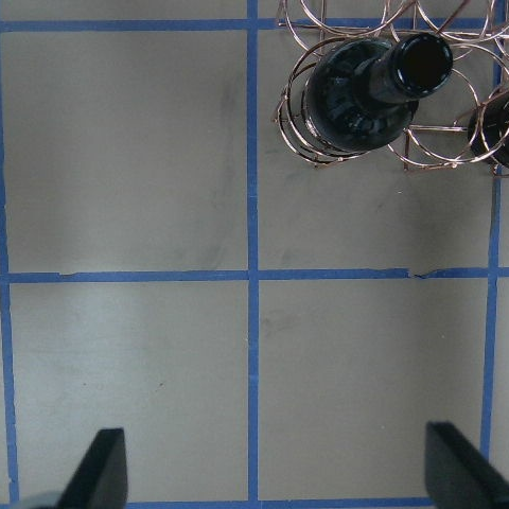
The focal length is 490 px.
Is the bottle seen at 366,87 positioned to the left or right of the gripper in this frame?
I'm going with right.

After going 0.26 metres forward, am I still short of the bottle seen at 366,87? Yes or no?
no

I'd like to know the vertical offset, gripper frame, from my fingers' line to the bottle seen at 366,87.
Jog 0.140 metres up.

